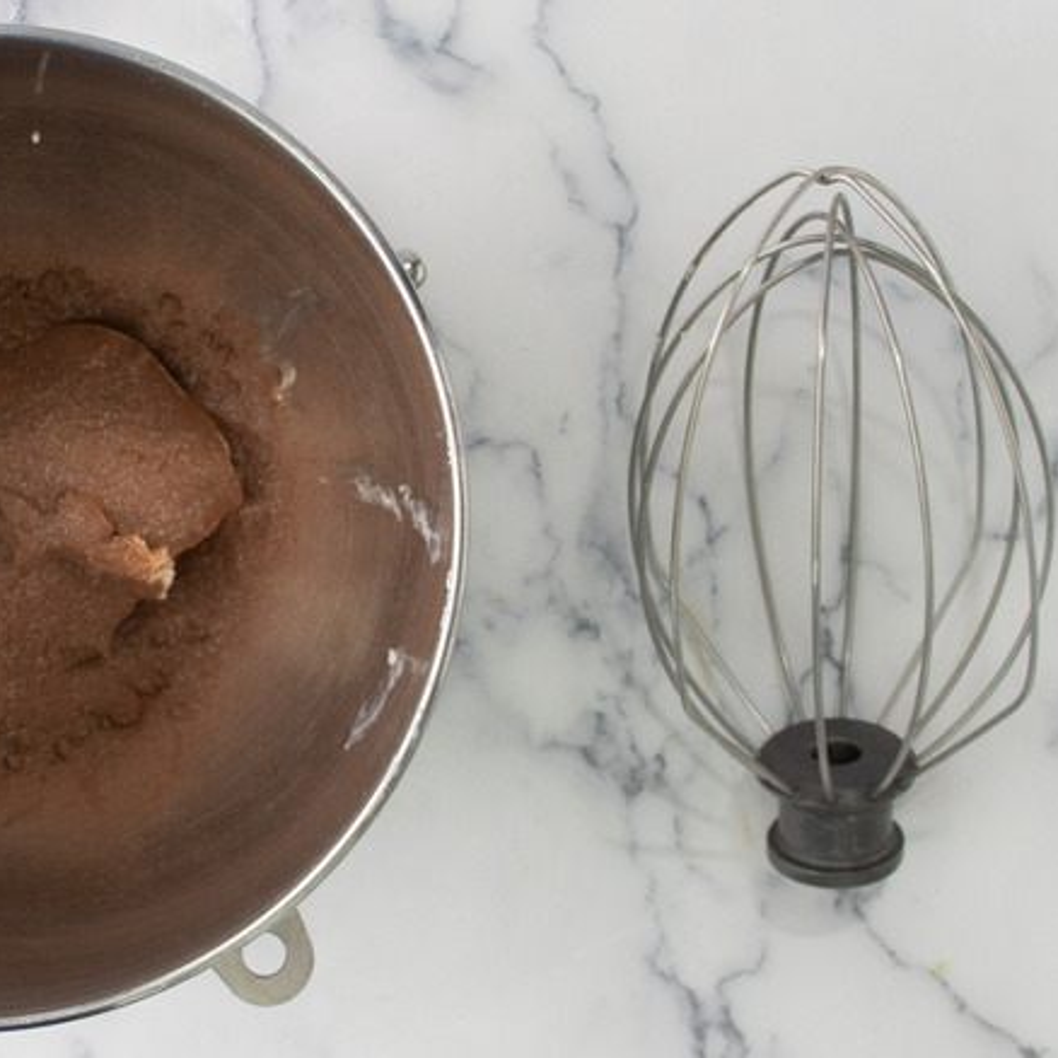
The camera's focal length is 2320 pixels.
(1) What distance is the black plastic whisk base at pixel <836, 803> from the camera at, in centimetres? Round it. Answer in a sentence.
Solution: It's roughly 56 centimeters from the lens.
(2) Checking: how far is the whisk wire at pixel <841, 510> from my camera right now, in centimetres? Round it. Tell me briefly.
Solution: Roughly 60 centimeters.
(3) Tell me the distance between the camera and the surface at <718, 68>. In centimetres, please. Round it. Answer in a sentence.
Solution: I'd say 59 centimeters.
